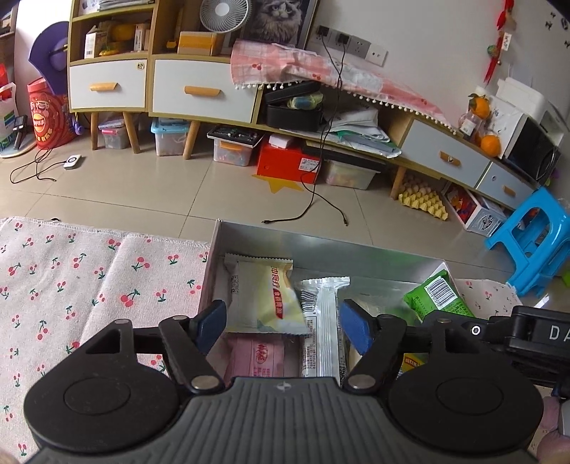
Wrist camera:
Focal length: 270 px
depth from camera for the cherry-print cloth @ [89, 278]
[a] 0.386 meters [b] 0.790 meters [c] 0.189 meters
[c] 0.189 meters
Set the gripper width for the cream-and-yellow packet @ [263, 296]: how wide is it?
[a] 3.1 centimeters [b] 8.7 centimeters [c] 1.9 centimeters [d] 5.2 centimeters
[d] 5.2 centimeters
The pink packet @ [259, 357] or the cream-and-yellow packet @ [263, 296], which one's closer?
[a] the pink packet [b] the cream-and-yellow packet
[a] the pink packet
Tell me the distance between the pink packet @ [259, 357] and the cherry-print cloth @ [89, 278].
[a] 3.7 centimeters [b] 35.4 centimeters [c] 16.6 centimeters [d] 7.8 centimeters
[c] 16.6 centimeters
